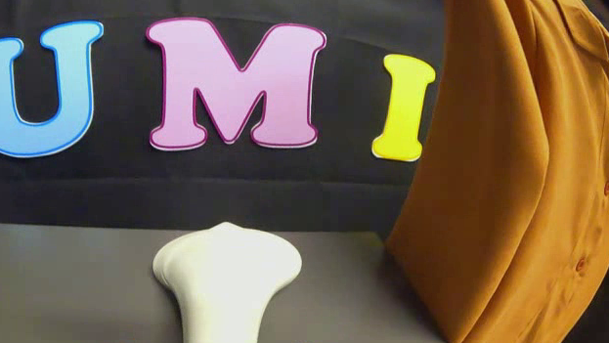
Estimate depth: the surface at (x=70, y=91).
A: 708 millimeters B: 486 millimeters C: 334 millimeters D: 1032 millimeters
Answer: B
Estimate depth: the surface at (x=445, y=235).
A: 515 millimeters B: 234 millimeters
Answer: B
Estimate depth: the surface at (x=316, y=318).
A: 101 millimeters B: 217 millimeters
Answer: B
Estimate depth: the surface at (x=445, y=240).
A: 128 millimeters B: 39 millimeters C: 233 millimeters D: 70 millimeters
Answer: C
Estimate depth: the surface at (x=260, y=159).
A: 347 millimeters B: 709 millimeters
Answer: B
Estimate depth: the surface at (x=320, y=318).
A: 147 millimeters B: 218 millimeters
Answer: B
